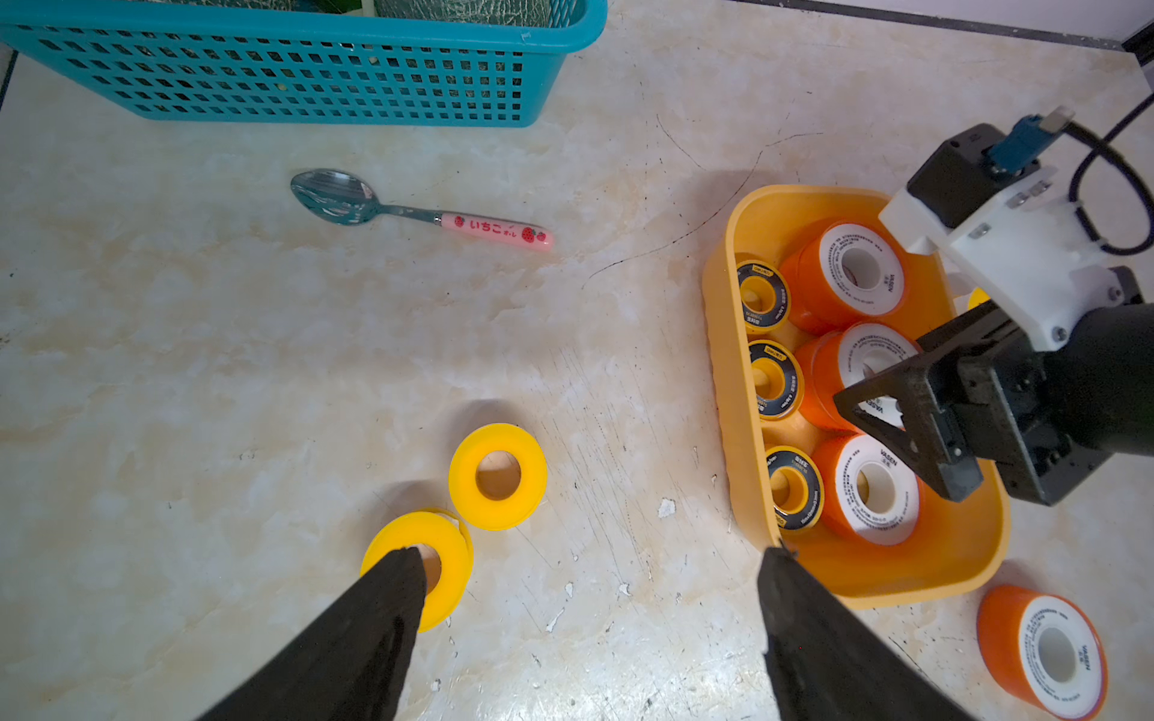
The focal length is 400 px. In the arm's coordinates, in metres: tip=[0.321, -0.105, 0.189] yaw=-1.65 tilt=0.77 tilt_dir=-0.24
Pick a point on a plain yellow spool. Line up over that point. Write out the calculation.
Plain yellow spool: at (494, 514)
Spot straight below the gripper: (539, 510)
Error right in the picture: about -0.027 m
Error up in the picture: about 0.000 m
Picture right, in the arm's axes = (cos(yaw), sin(yaw)) = (cos(-1.65), sin(-1.65)) = (-0.079, -0.997)
Picture up, in the arm's axes = (-sin(yaw), cos(yaw)) = (0.997, -0.079)
Move = error right * picture right + error up * picture up = -0.027 * (-0.079, -0.997) + 0.000 * (0.997, -0.079) = (0.002, 0.027) m
Target = tip + move = (0.321, -0.105) + (0.002, 0.027) = (0.323, -0.078) m
Distance to move = sqrt(0.002^2 + 0.027^2) = 0.027 m
Lined up before the move (within 0.02 m)? 0.027 >= 0.02, so no
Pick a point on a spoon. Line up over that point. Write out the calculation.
Spoon: at (334, 193)
Spot straight below the gripper: (539, 510)
Error right in the picture: about -0.143 m
Error up in the picture: about 0.189 m
Picture right, in the arm's axes = (cos(yaw), sin(yaw)) = (cos(-1.65), sin(-1.65)) = (-0.079, -0.997)
Picture up, in the arm's axes = (-sin(yaw), cos(yaw)) = (0.997, -0.079)
Move = error right * picture right + error up * picture up = -0.143 * (-0.079, -0.997) + 0.189 * (0.997, -0.079) = (0.200, 0.128) m
Target = tip + move = (0.321, -0.105) + (0.200, 0.128) = (0.521, 0.023) m
Distance to move = sqrt(0.200^2 + 0.128^2) = 0.237 m
Lined up before the move (within 0.02 m)? 0.237 >= 0.02, so no
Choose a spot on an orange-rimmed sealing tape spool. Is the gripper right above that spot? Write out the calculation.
Orange-rimmed sealing tape spool: at (843, 274)
Spot straight below the gripper: (539, 510)
Error right in the picture: about 0.203 m
Error up in the picture: about 0.145 m
Picture right, in the arm's axes = (cos(yaw), sin(yaw)) = (cos(-1.65), sin(-1.65)) = (-0.079, -0.997)
Picture up, in the arm's axes = (-sin(yaw), cos(yaw)) = (0.997, -0.079)
Move = error right * picture right + error up * picture up = 0.203 * (-0.079, -0.997) + 0.145 * (0.997, -0.079) = (0.129, -0.214) m
Target = tip + move = (0.321, -0.105) + (0.129, -0.214) = (0.450, -0.319) m
Distance to move = sqrt(0.129^2 + (-0.214)^2) = 0.250 m
Lined up (within 0.02 m)? 0.250 >= 0.02, so no
